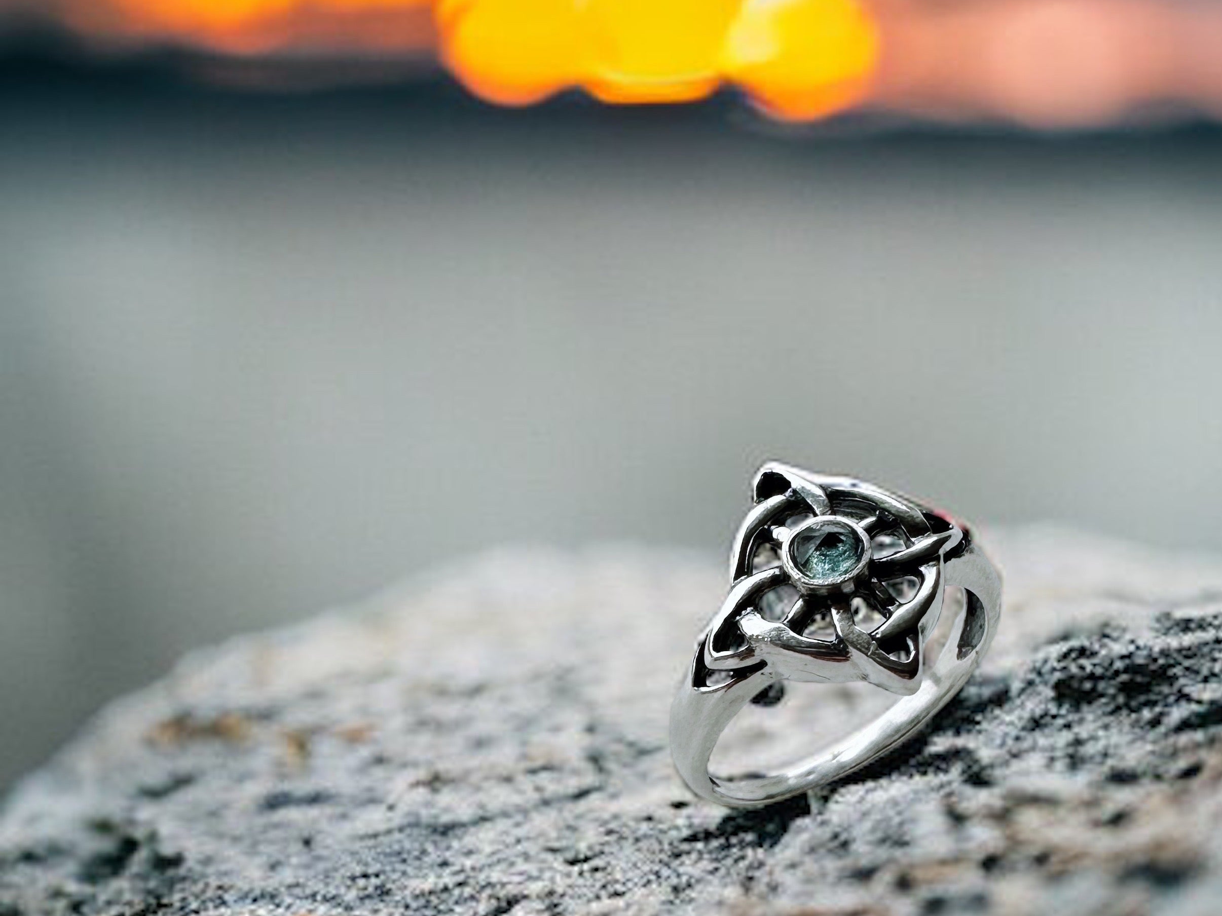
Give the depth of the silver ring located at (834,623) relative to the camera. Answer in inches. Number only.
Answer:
5.2
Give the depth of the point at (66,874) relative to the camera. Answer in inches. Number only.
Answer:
5.4
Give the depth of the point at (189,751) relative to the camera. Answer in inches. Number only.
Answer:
5.9
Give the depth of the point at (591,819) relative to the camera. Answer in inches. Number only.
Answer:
5.2
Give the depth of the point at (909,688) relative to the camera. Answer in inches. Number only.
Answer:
5.2
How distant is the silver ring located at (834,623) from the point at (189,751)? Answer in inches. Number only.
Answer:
1.8
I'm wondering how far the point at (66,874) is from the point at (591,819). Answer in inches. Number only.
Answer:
1.3
